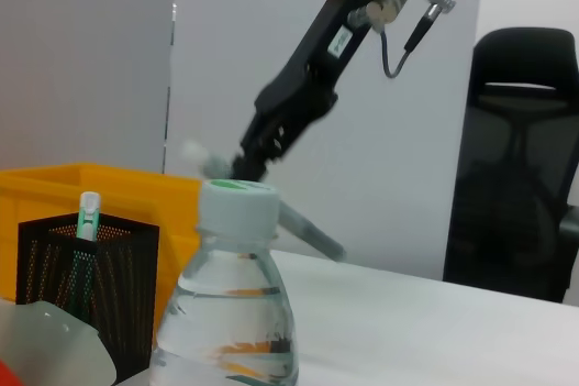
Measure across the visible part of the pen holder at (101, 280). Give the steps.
True size ≈ 9.6 cm
Edge pixels: (17, 293), (154, 301)
Size in pixels = √((154 - 17)² + (301 - 293)²) = 137 px
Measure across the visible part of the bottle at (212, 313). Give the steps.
True size ≈ 5.0 cm
Edge pixels: (165, 312), (293, 317)
Size in pixels = √((293 - 165)² + (317 - 312)²) = 128 px
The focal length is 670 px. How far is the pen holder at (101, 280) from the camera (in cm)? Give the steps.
Distance = focal length · true size / size in pixels = 670 · 9.6 / 137 = 46.9 cm
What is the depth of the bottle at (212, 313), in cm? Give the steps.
Distance = focal length · true size / size in pixels = 670 · 5.0 / 128 = 26.2 cm
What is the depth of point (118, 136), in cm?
85.6
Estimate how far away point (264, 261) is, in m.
0.258
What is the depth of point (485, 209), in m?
2.194
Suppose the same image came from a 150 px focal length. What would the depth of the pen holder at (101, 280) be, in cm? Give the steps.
Distance = focal length · true size / size in pixels = 150 · 9.6 / 137 = 10.5 cm
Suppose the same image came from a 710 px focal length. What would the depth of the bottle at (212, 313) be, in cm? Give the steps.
Distance = focal length · true size / size in pixels = 710 · 5.0 / 128 = 27.7 cm
